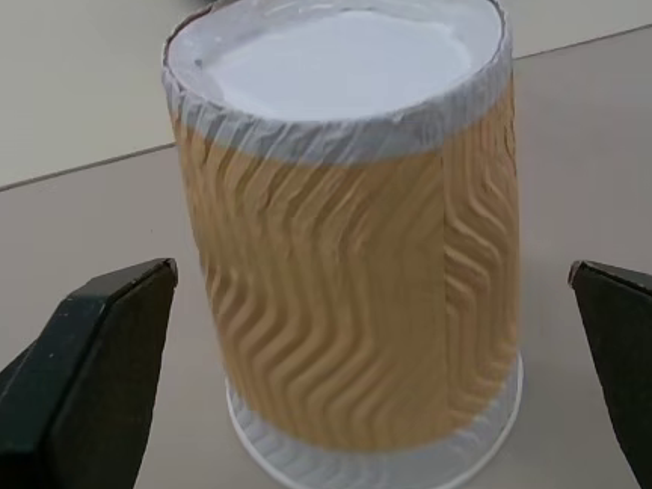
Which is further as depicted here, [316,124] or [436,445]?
[436,445]

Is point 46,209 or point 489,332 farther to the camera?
point 46,209

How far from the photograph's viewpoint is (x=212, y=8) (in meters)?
0.116

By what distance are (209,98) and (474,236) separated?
4.7 centimetres

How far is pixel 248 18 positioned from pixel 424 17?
33 millimetres

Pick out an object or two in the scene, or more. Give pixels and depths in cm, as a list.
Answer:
- inverted paper cup (344,234): 9.0 cm

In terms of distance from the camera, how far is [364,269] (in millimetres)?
93

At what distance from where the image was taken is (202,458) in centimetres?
12.8

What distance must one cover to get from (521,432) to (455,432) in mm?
17

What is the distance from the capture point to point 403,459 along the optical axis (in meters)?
0.117

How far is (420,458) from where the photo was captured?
11.8cm

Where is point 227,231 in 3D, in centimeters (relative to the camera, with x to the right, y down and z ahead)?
(-1.6, -0.2, 9.8)

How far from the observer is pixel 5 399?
6.2 cm

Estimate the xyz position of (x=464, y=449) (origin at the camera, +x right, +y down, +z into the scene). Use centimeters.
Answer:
(2.8, 4.2, 12.1)

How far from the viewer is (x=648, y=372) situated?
3.15 inches

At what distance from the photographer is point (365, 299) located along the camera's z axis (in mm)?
96

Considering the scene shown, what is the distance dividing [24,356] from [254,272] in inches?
1.57

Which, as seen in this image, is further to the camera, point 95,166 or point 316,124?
point 95,166
